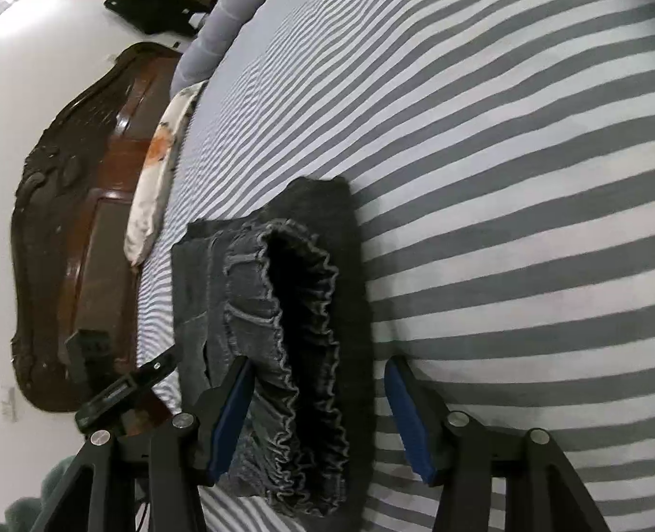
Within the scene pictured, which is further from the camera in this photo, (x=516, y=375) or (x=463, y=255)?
(x=463, y=255)

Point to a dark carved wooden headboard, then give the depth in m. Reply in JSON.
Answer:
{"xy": [70, 230], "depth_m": 0.912}

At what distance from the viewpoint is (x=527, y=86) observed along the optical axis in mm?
71

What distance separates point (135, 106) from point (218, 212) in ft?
4.938

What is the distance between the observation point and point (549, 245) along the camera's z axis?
0.213 ft

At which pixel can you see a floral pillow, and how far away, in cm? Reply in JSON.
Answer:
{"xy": [157, 163], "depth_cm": 75.6}

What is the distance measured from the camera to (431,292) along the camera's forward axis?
0.094 metres

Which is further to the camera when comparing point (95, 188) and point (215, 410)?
point (95, 188)

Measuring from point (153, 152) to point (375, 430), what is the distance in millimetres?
979

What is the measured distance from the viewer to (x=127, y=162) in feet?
3.603

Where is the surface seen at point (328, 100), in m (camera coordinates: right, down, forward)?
(0.001, -0.107, 0.168)

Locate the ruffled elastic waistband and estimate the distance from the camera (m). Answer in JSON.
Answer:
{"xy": [300, 345], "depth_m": 0.122}

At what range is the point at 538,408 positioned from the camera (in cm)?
5.9

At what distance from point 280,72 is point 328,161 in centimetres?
18.3

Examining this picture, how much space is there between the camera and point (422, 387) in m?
0.087

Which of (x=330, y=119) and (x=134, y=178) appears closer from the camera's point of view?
(x=330, y=119)

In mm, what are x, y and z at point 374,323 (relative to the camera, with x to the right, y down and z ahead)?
(19, 23, 115)

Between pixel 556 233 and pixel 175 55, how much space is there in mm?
2219

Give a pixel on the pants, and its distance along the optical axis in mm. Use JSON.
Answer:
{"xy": [348, 249], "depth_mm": 125}

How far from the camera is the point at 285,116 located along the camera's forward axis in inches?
8.42

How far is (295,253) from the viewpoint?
0.387 ft
